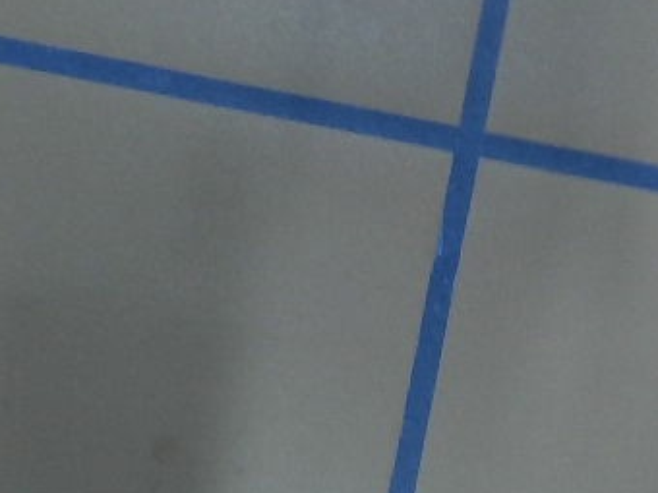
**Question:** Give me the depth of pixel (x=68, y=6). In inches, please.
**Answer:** Roughly 14.6 inches

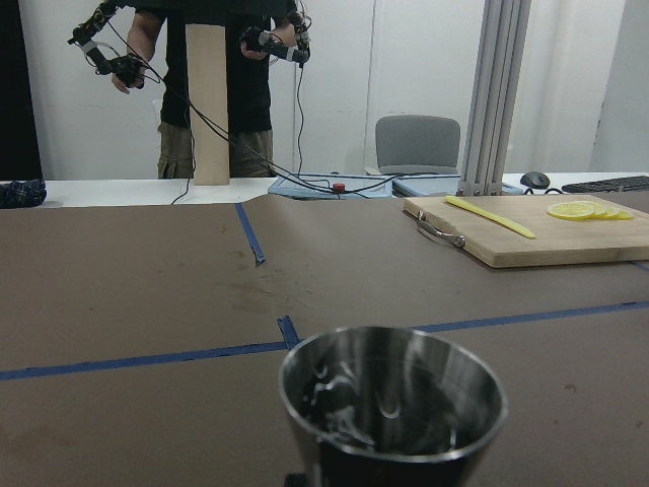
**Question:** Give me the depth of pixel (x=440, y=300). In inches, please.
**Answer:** Roughly 16.3 inches

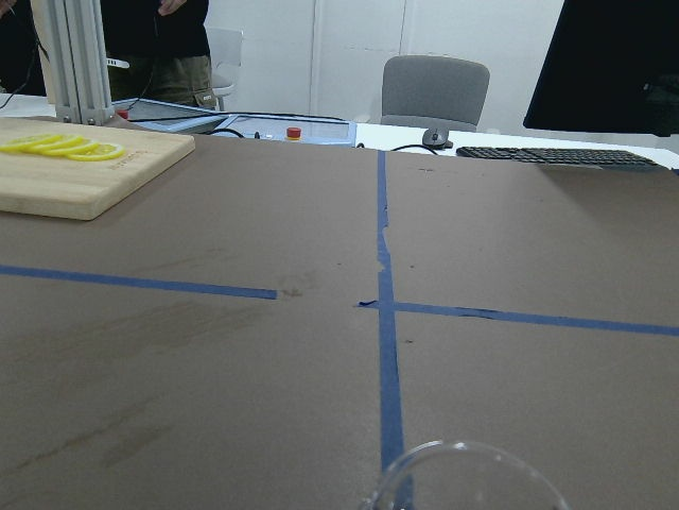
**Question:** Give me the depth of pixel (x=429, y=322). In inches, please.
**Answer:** Roughly 12.0 inches

